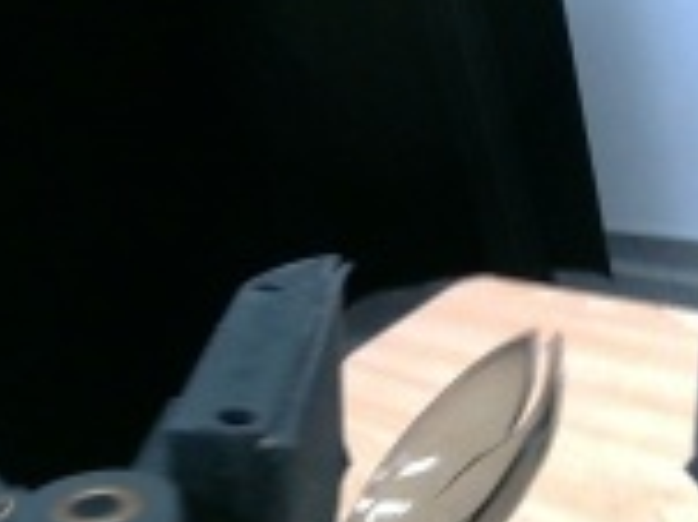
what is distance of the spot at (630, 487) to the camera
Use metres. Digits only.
0.51
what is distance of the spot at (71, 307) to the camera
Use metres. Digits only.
1.82
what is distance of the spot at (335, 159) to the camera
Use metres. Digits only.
2.05
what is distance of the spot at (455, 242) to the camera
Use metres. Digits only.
2.19
